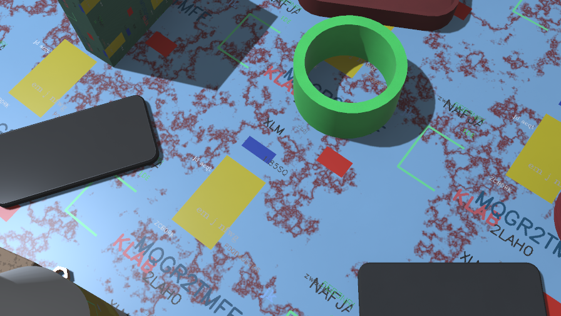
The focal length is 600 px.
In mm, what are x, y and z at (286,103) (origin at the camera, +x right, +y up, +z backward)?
(5, 49, -536)

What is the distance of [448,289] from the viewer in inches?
18.12

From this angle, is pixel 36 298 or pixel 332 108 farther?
pixel 332 108

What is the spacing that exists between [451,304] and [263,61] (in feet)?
0.877

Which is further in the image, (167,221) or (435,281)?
(167,221)

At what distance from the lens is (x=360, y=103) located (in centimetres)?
48.0

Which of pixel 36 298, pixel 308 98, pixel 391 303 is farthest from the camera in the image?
pixel 308 98

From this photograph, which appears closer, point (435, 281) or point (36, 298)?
point (36, 298)

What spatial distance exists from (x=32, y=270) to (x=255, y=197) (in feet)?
0.689

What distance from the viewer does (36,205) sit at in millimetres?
503

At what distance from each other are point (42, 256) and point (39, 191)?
55mm

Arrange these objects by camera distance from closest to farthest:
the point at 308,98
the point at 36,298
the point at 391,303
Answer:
the point at 36,298 → the point at 391,303 → the point at 308,98

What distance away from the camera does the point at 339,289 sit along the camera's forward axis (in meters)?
0.470

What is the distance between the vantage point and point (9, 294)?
0.284m

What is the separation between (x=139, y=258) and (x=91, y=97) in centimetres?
16.0

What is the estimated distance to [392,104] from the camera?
0.497 meters

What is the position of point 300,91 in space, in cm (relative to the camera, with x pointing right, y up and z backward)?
(1.6, 5.5, -49.5)

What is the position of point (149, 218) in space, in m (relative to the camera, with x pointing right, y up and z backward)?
(-0.109, -0.050, -0.497)

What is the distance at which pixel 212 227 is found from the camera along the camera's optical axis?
19.38 inches

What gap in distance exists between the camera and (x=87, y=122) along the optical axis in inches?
20.62

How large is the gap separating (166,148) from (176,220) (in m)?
0.067

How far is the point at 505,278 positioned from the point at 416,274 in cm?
6.9

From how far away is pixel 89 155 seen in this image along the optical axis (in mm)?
511
